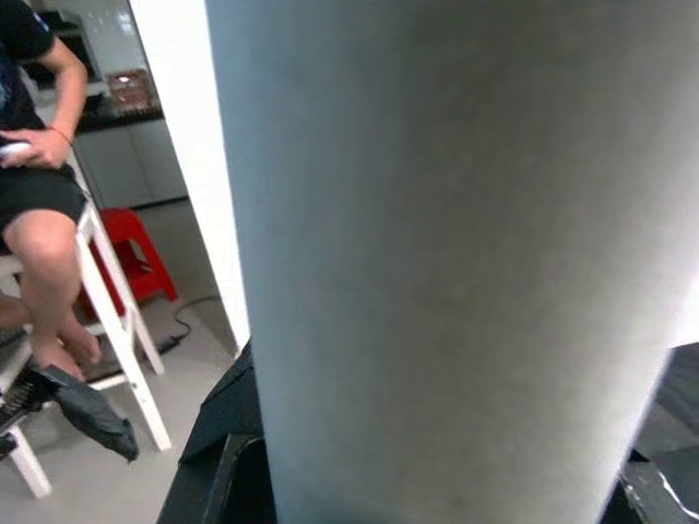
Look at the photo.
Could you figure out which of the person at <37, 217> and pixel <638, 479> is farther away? the person at <37, 217>
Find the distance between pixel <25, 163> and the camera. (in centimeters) 90.6 centimeters
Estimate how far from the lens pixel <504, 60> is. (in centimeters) 4.3 centimeters
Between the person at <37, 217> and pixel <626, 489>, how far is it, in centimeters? 106.6 centimeters
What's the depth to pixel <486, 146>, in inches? 1.8 inches
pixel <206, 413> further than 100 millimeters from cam no
